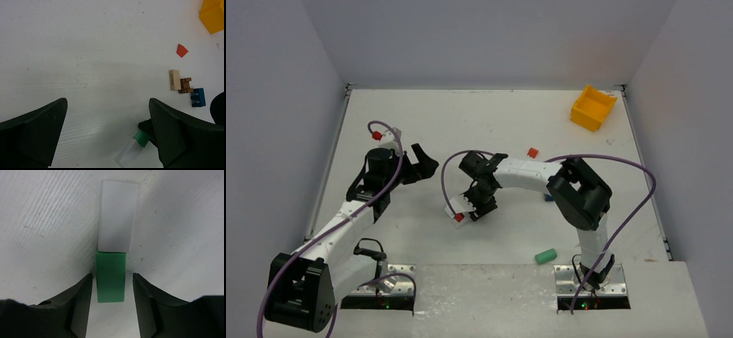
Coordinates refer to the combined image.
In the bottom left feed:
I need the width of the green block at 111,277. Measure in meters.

My estimate is 0.029 m.

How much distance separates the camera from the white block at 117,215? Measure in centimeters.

About 12.4 cm from the camera.

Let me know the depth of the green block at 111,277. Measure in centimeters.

Estimated at 13.9 cm.

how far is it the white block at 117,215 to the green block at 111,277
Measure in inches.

Roughly 2.3 in in a straight line.

